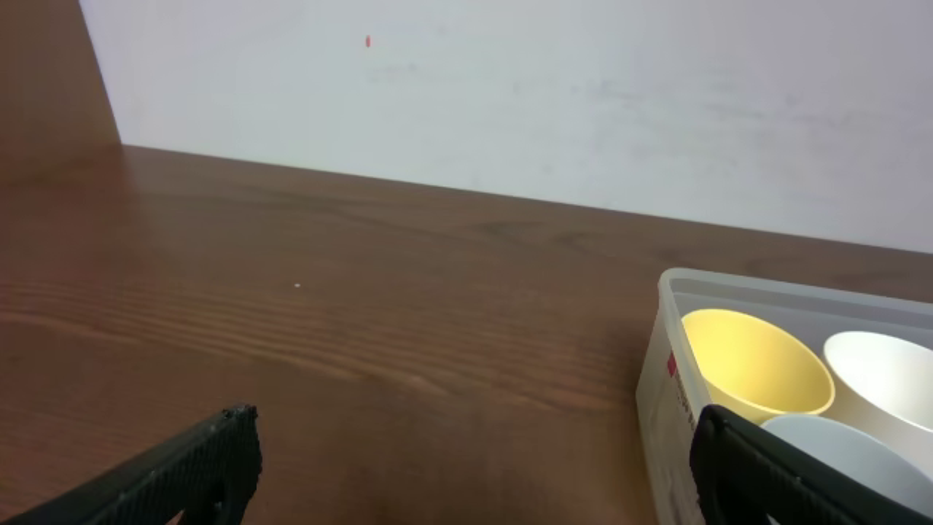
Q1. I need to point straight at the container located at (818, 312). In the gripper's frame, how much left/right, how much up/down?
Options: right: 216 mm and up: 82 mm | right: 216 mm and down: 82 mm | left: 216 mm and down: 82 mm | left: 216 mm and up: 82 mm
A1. right: 216 mm and down: 82 mm

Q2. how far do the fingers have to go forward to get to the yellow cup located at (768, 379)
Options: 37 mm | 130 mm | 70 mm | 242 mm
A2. 130 mm

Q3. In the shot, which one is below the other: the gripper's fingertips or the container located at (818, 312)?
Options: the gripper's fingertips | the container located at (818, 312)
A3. the gripper's fingertips

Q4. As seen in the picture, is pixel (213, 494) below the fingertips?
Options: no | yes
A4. yes

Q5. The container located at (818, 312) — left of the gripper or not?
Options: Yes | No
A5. No

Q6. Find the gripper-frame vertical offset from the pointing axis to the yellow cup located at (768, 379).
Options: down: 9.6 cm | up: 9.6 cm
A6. down: 9.6 cm

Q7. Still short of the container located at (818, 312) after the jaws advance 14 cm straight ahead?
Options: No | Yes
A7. Yes

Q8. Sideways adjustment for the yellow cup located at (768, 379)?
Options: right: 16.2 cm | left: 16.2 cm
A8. right: 16.2 cm

